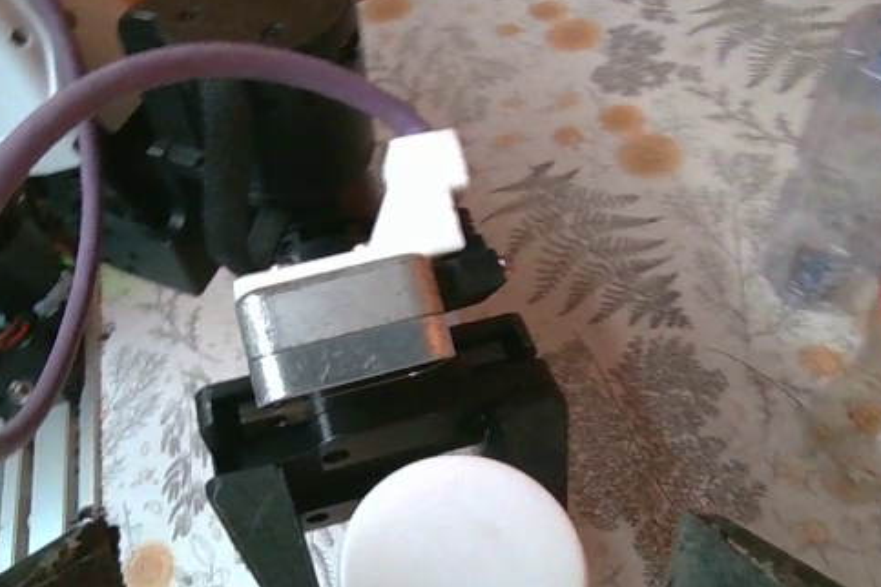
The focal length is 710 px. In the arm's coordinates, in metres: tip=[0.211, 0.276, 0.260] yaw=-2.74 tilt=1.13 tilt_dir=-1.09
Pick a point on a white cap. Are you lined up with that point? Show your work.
White cap: pixel (466, 584)
Going straight down, the gripper lands at: (411, 583)
Error right in the picture ≈ 0.008 m
Error up in the picture ≈ 0.000 m
Picture right, in the arm's axes = (cos(yaw), sin(yaw)) = (cos(-2.74), sin(-2.74)) = (-0.920, -0.391)
Picture up, in the arm's axes = (-sin(yaw), cos(yaw)) = (0.391, -0.920)
Move = error right * picture right + error up * picture up = 0.008 * (-0.920, -0.391) + 0.000 * (0.391, -0.920) = (-0.007, -0.003) m
Target = tip + move = (0.211, 0.276) + (-0.007, -0.003) = (0.204, 0.273) m
Length of the move = sqrt((-0.007)^2 + (-0.003)^2) = 0.008 m
Lined up (within 0.02 m)? 0.008 < 0.02, so yes
